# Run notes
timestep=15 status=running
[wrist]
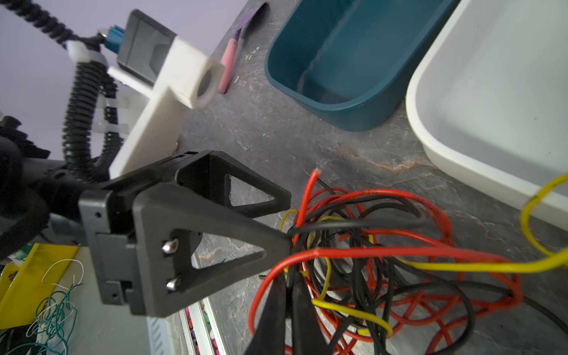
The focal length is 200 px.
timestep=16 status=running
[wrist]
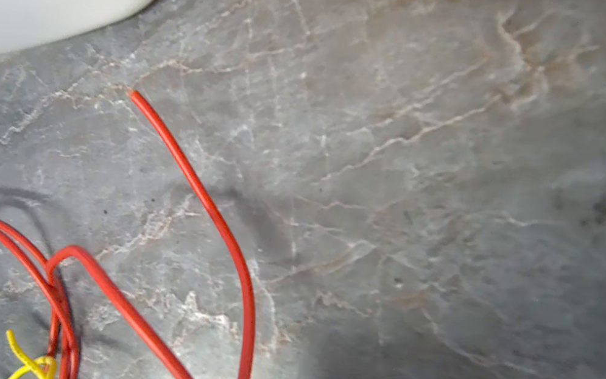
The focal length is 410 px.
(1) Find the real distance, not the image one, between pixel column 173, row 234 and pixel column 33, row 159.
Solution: Approx. 8.7 cm.
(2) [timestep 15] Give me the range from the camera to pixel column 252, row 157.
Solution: Approx. 30.1 cm.
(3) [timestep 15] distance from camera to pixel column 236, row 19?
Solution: Approx. 48.2 cm.
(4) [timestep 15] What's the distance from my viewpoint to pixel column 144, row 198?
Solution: Approx. 9.1 cm.
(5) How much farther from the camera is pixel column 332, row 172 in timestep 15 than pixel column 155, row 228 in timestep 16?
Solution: 8.4 cm.
